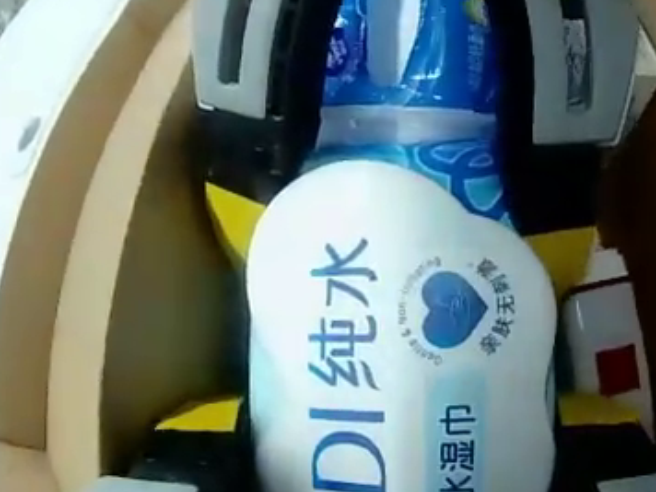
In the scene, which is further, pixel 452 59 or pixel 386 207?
pixel 452 59

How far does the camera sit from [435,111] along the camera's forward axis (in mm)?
112

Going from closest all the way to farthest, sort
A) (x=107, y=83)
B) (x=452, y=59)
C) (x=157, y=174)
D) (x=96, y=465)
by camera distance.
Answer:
(x=96, y=465)
(x=157, y=174)
(x=452, y=59)
(x=107, y=83)

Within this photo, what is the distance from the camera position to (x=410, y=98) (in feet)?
0.38

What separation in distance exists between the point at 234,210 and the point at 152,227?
25mm

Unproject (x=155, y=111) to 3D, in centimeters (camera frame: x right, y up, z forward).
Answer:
(-5.0, 3.6, 9.8)

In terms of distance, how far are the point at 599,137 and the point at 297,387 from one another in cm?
8.9

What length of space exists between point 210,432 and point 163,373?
18mm

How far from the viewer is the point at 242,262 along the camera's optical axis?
0.372ft

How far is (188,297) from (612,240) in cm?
16.7

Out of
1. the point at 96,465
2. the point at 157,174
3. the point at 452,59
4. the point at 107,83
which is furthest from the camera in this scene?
the point at 107,83

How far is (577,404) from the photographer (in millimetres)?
80

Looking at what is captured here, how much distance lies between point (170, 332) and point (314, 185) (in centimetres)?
5.2

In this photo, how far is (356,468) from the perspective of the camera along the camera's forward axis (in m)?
0.08

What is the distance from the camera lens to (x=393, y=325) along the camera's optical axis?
8.3 centimetres

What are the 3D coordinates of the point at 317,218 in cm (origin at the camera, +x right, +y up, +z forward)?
(-0.2, 0.7, 9.4)

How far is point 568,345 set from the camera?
0.330 ft

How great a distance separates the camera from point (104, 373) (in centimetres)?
7.1

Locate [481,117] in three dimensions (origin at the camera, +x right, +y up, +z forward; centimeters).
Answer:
(4.7, 4.0, 10.9)

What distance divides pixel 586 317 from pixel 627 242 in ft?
0.18

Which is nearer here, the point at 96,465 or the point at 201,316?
the point at 96,465

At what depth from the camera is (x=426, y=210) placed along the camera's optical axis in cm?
8.7

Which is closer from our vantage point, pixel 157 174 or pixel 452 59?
pixel 157 174
